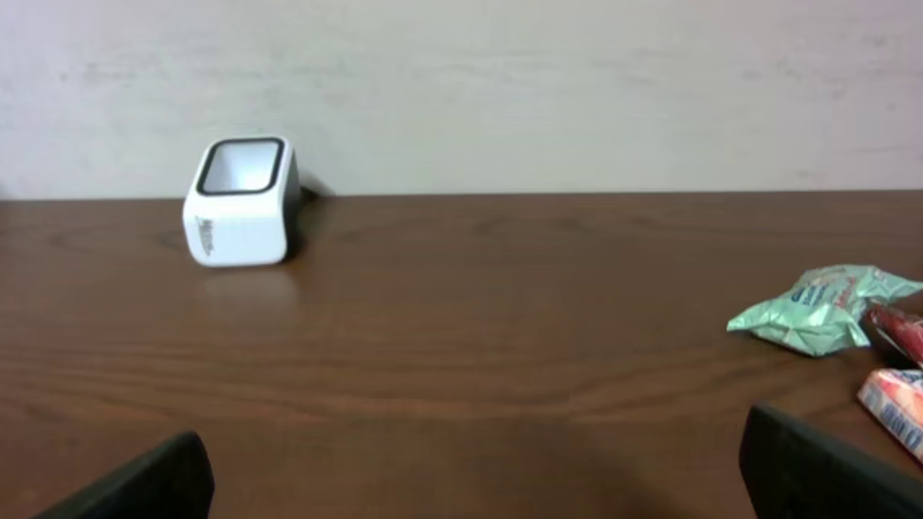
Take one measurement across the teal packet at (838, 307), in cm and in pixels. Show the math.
True size ≈ 13.0 cm
Endpoints: (732, 330), (918, 291)
Size in pixels = √((918 − 732)² + (330 − 291)²) = 190 px
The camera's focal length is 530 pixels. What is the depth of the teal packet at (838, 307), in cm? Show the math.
Distance from the camera = focal length × true size / size in pixels = 530 × 13.0 / 190 = 36.3 cm
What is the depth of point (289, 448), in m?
0.306
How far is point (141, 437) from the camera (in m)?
0.315
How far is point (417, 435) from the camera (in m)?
0.313
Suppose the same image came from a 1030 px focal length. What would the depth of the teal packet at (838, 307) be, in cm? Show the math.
Distance from the camera = focal length × true size / size in pixels = 1030 × 13.0 / 190 = 70.5 cm
